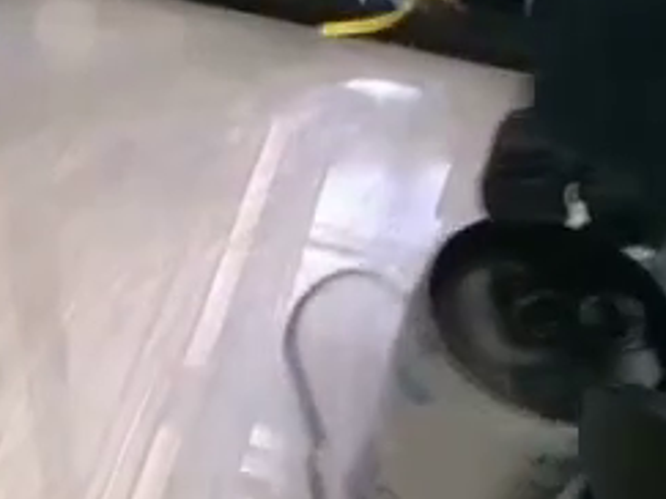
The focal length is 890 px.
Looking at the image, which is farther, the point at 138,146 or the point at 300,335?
the point at 138,146

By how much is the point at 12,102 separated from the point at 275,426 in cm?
23.3

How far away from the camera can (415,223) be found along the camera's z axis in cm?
43.8

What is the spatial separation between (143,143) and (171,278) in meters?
0.091

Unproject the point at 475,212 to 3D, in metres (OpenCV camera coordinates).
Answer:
(0.067, -0.018, 0.449)

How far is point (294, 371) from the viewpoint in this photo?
14.51 inches

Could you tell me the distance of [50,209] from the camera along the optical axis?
1.333ft

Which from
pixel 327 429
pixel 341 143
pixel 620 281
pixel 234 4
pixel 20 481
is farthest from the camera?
pixel 234 4

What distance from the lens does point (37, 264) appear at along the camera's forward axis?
1.257 ft

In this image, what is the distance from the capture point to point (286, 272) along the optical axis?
1.326 ft

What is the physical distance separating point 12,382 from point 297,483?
0.119 m

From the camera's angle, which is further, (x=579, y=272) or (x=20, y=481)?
(x=20, y=481)

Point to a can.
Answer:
[530,387]

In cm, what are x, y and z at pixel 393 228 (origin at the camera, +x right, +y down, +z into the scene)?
(2.7, -1.0, 43.3)

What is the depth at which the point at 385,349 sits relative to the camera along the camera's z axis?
1.257ft

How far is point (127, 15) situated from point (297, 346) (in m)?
0.257

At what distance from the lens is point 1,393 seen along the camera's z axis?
1.106 feet

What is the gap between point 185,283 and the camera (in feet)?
1.278
